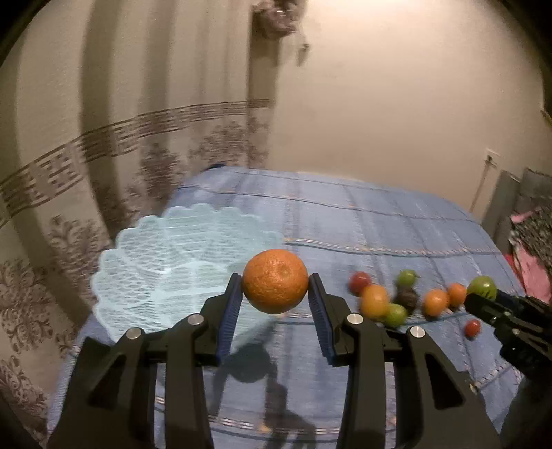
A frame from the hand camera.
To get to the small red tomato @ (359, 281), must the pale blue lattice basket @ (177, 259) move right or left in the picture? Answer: right
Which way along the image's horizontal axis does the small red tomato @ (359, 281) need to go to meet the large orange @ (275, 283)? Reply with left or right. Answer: left
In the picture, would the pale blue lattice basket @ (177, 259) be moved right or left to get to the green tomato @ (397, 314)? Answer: right
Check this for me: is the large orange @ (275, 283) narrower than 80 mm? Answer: yes
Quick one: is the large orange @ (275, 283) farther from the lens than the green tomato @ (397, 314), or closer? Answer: closer
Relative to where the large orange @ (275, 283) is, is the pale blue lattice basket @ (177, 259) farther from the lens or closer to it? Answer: farther
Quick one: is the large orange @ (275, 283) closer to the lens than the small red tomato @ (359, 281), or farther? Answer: closer
